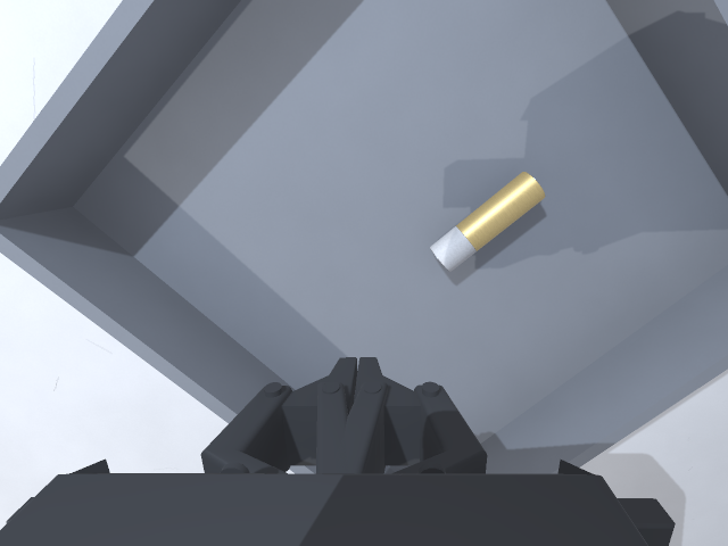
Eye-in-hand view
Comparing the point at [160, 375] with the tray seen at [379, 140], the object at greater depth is the point at [160, 375].
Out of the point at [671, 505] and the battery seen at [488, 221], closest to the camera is the battery seen at [488, 221].
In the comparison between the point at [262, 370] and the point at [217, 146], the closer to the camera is the point at [217, 146].
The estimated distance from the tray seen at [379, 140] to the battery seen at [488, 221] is 6 cm.
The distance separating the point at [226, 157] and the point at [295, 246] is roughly 5 cm.
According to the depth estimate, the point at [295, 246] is 17 cm from the camera.
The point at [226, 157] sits 16 cm from the camera.
